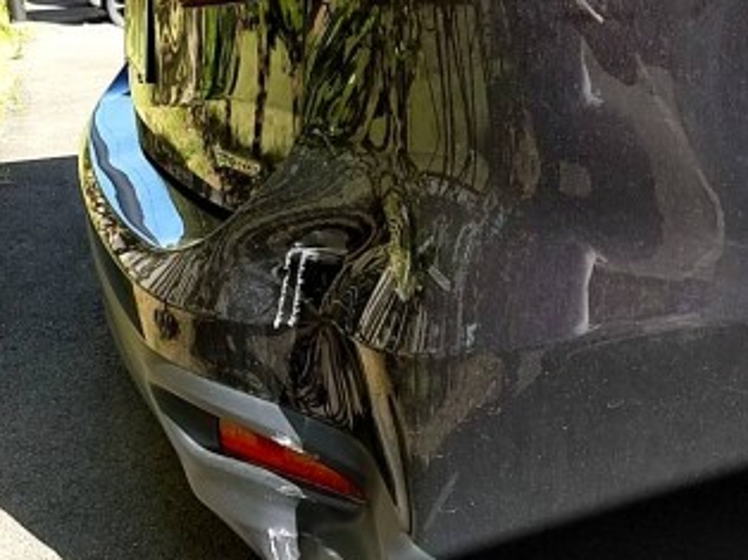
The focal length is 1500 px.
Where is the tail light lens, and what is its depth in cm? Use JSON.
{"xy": [284, 461], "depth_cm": 133.0}
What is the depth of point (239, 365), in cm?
133.2
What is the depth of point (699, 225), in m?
1.106
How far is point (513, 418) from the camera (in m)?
1.159
